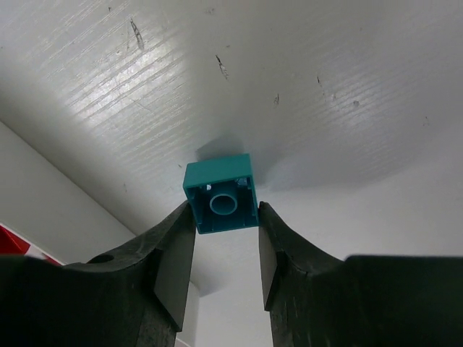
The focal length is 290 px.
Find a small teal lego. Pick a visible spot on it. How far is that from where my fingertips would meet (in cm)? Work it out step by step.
Where the fingertips would meet: pixel (226, 207), depth ≈ 14.9 cm
Small teal lego: pixel (219, 189), depth ≈ 13.3 cm
Forward = object depth - fingertip depth = 13.3 - 14.9 = -1.6 cm
Right of the fingertips ≈ -0.3 cm
Down from the fingertips ≈ -1.0 cm
Total distance = √(forward² + right² + down²) = √((-1.6)² + (-0.3)² + (-1.0)²) = 1.9 cm
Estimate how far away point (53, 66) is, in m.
0.120
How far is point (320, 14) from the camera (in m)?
0.110
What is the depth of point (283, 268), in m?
0.064
